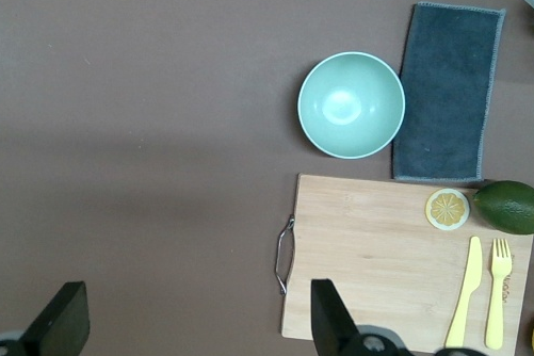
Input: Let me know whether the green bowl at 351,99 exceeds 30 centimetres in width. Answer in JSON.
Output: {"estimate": false}
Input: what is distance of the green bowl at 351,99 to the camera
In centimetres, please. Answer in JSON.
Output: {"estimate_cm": 55.3}
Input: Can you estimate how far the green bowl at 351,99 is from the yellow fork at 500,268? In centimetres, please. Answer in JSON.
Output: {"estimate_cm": 31.4}
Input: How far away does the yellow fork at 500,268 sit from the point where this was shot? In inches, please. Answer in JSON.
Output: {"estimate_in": 22.2}
